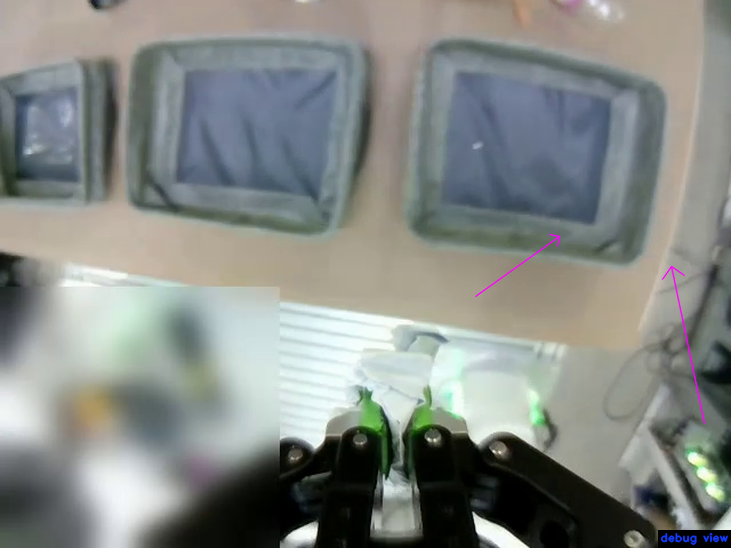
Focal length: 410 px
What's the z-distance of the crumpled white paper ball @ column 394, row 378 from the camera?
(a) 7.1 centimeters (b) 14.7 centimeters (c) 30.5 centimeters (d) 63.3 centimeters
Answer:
(b) 14.7 centimeters
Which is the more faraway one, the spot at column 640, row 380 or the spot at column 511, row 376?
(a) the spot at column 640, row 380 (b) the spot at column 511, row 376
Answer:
(a) the spot at column 640, row 380
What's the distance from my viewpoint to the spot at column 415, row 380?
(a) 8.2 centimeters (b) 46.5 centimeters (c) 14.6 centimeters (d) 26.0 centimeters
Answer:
(c) 14.6 centimeters
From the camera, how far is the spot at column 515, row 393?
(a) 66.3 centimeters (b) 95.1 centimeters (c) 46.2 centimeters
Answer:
(a) 66.3 centimeters
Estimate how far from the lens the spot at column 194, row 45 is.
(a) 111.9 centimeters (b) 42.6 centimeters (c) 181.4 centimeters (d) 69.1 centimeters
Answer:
(b) 42.6 centimeters
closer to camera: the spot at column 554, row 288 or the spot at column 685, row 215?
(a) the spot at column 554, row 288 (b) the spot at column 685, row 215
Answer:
(a) the spot at column 554, row 288
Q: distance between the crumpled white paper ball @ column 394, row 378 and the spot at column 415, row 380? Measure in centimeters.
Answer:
0.7 centimeters.
